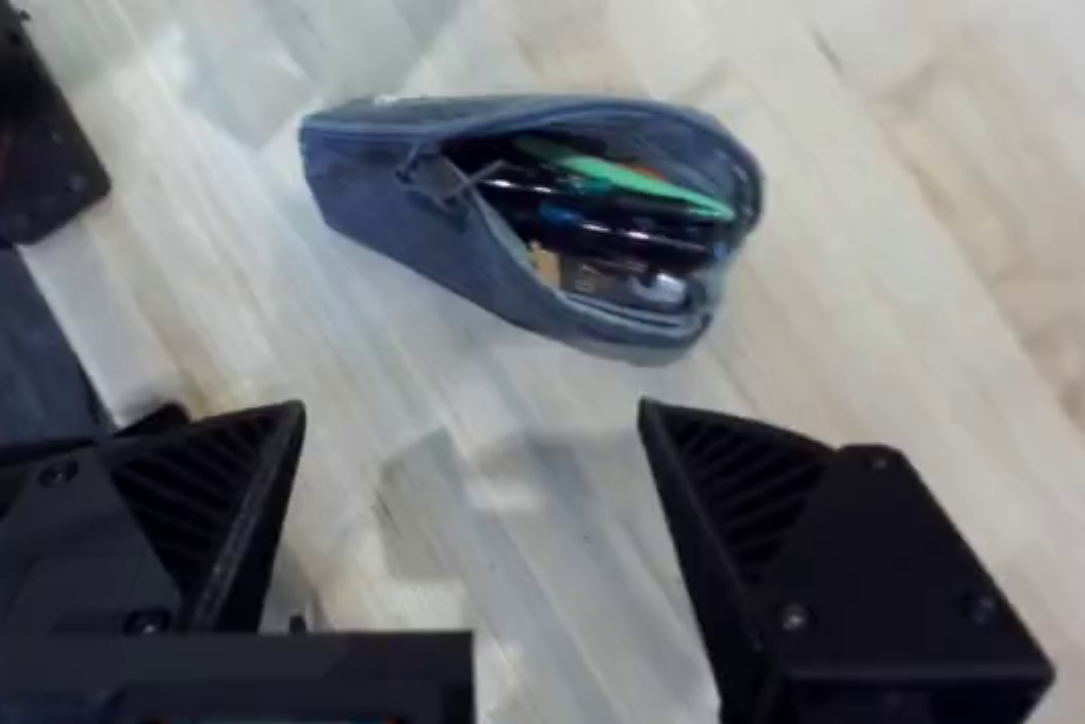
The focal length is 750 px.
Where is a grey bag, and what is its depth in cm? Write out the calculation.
Position in the image: (400, 200)
Edges: (304, 158), (734, 250)
Span in the image = √((734 − 304)² + (250 − 158)²) = 440 px
True span ≈ 22.0 cm
Distance from the camera = focal length × true span / span in the image = 750 × 22.0 / 440 = 37.5 cm
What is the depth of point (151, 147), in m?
0.44
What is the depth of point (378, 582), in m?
0.42
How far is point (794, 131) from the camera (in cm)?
40.2
